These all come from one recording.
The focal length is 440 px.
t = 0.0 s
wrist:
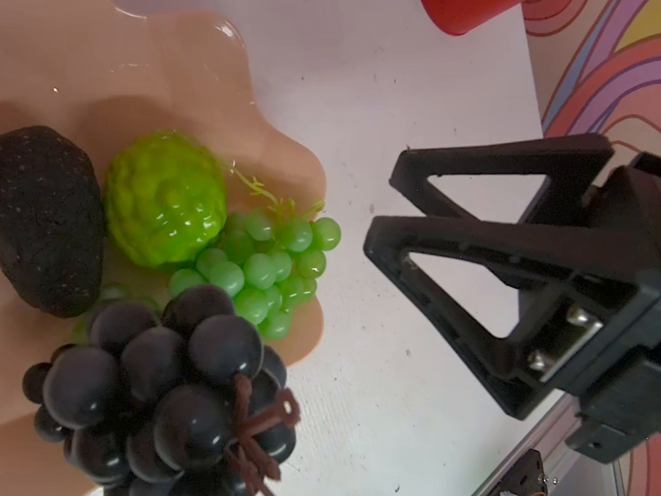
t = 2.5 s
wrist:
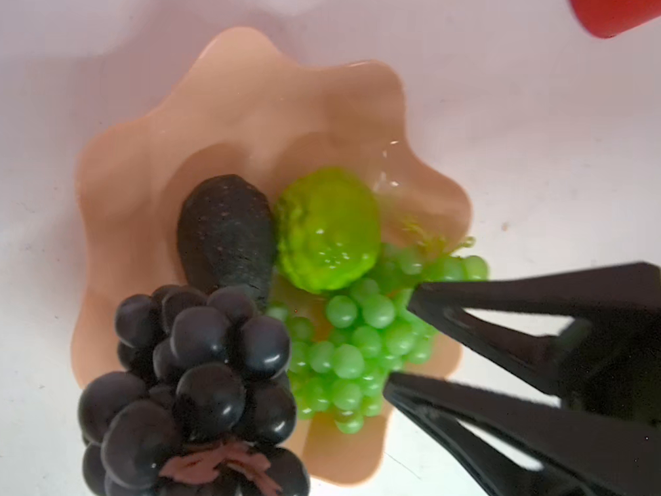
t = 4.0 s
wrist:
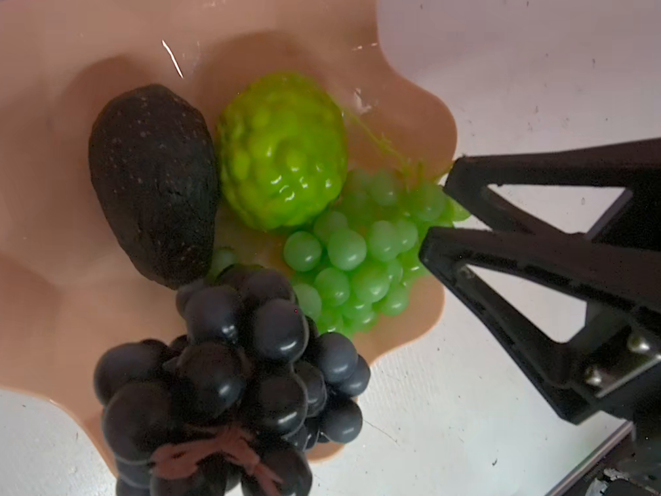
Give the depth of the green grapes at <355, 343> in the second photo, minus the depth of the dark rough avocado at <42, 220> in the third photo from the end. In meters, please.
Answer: 0.053
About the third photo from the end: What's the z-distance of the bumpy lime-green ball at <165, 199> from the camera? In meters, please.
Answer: 0.219
